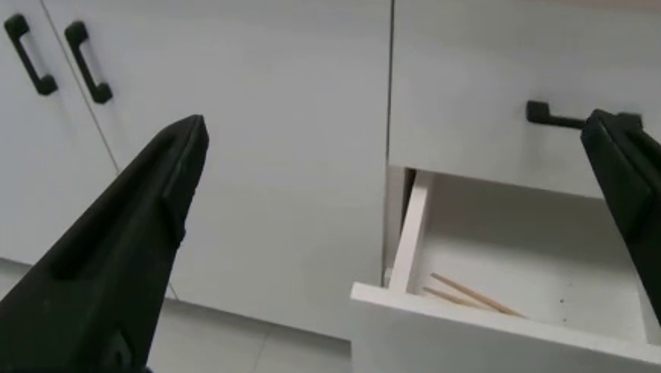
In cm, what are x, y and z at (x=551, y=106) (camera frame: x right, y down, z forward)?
(21.5, -7.8, 46.7)

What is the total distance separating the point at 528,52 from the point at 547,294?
0.357m

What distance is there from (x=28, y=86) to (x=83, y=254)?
2.236 ft

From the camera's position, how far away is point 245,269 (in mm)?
812

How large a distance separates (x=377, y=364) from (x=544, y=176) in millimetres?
271

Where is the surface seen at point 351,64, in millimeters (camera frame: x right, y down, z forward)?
(21, -123, 496)

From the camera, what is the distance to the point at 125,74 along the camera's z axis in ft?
1.944

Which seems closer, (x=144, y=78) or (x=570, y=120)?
(x=570, y=120)

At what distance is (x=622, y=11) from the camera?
0.387m

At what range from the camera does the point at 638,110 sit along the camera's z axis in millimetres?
445

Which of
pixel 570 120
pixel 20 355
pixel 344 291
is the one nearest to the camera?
pixel 20 355

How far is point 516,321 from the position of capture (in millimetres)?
439

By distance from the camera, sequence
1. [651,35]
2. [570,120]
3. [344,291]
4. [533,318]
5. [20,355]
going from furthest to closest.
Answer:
[344,291] → [533,318] → [570,120] → [651,35] → [20,355]

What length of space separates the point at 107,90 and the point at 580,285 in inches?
25.90

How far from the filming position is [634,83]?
427 millimetres

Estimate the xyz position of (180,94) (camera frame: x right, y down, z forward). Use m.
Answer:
(-0.175, -0.109, 0.590)

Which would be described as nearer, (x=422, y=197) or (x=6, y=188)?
(x=422, y=197)

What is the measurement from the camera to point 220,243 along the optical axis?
0.779m

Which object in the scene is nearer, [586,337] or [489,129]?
[586,337]

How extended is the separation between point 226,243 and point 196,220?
0.191ft

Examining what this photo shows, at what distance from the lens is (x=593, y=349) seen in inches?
16.51

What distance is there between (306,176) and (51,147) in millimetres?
387

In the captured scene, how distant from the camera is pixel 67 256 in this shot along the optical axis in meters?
0.087
